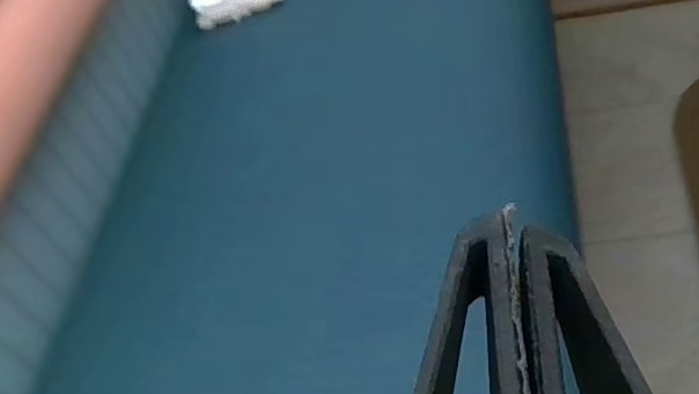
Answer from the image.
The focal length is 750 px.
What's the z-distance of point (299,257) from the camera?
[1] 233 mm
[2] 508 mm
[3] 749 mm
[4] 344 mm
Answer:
[3]
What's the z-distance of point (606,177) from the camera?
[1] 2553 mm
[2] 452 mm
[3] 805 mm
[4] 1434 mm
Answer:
[4]
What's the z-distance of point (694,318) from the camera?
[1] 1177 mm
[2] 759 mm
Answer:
[1]
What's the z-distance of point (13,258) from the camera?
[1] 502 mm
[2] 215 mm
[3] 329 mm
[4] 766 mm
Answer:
[4]
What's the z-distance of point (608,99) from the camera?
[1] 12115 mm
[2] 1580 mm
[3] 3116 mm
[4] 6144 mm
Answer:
[2]
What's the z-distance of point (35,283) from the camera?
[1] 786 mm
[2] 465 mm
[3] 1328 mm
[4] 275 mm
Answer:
[1]
